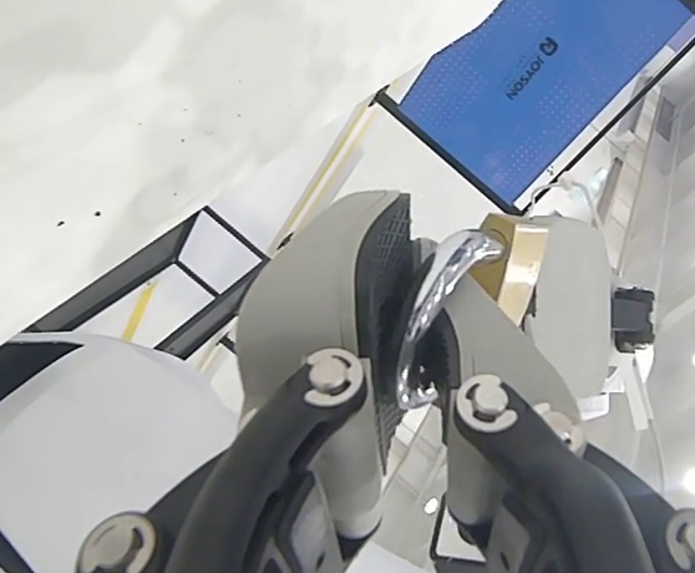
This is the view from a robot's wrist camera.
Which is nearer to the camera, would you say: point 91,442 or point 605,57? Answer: point 91,442
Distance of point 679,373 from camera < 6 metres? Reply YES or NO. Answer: NO
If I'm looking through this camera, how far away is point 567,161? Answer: approximately 3.48 metres
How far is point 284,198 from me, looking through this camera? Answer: approximately 4.14 metres
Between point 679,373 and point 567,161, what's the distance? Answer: approximately 5.28 metres
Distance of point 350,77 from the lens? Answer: approximately 0.40 metres
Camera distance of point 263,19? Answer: approximately 0.22 metres
